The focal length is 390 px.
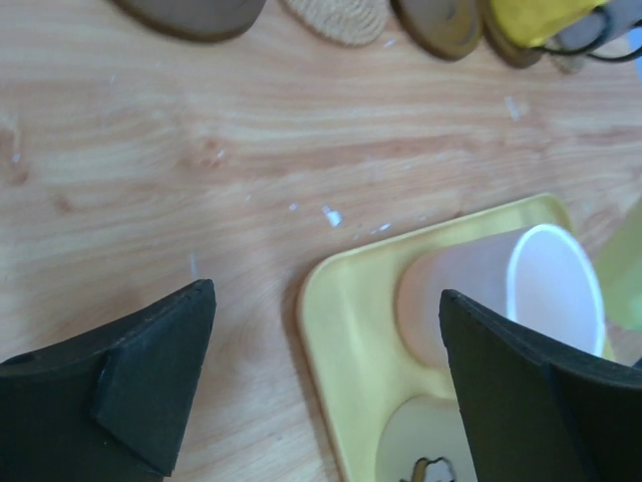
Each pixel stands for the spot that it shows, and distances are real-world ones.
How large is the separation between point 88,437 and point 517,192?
0.375 metres

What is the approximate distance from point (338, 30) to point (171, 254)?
195mm

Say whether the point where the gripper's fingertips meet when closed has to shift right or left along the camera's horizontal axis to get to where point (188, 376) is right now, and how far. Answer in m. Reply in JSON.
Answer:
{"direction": "left", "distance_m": 0.043}

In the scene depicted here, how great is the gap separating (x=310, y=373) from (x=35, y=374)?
0.176 m

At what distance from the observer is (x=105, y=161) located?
0.615ft

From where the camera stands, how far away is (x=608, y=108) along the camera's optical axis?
508 mm

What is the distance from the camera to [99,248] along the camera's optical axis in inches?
7.07

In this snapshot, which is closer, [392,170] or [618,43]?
[392,170]

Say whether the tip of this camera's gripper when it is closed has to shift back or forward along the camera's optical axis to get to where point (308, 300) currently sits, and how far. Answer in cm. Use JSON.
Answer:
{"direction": "forward", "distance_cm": 7.5}

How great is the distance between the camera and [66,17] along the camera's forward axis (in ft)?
0.622

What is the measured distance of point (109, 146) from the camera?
0.190 metres

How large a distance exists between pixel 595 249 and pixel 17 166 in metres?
0.497

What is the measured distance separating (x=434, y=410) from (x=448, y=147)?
205mm

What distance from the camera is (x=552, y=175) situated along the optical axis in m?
0.403

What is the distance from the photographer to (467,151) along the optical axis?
0.336 metres

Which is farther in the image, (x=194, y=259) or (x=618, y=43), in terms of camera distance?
(x=618, y=43)

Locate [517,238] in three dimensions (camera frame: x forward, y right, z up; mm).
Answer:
(200, 97, 3)

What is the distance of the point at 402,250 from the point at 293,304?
3.58 inches

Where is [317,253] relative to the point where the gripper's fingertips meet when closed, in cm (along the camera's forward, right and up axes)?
(9.1, -0.5, 1.3)

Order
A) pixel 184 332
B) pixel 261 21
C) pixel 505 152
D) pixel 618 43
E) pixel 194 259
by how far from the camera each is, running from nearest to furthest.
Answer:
pixel 184 332
pixel 194 259
pixel 261 21
pixel 505 152
pixel 618 43

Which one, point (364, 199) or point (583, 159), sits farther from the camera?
point (583, 159)

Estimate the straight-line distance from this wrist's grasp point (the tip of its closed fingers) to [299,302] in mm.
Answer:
74

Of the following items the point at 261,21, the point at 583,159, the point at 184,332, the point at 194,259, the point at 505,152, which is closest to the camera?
the point at 184,332

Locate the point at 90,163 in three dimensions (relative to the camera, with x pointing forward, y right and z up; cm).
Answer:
(18.4, -11.2, 3.9)

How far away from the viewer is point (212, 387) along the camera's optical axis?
194 mm

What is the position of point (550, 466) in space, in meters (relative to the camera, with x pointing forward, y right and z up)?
(0.075, 0.043, -0.043)

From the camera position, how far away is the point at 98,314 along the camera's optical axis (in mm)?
175
